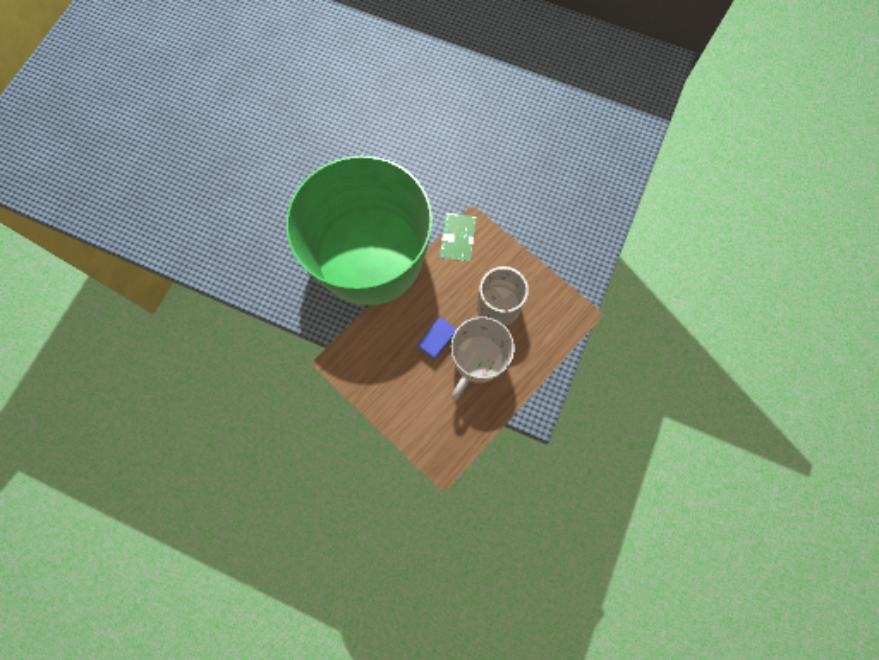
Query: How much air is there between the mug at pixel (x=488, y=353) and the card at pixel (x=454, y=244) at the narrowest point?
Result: Approx. 13.3 cm.
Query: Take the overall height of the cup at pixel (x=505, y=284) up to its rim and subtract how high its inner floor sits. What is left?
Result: Approx. 8.0 cm.
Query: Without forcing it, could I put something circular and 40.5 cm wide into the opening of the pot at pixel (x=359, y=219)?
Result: No.
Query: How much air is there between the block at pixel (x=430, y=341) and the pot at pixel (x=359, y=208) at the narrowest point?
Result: Approx. 7.3 cm.
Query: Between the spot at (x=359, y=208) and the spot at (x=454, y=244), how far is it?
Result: Approx. 17.8 cm.
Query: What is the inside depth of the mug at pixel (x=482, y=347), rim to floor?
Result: Approx. 7.8 cm.
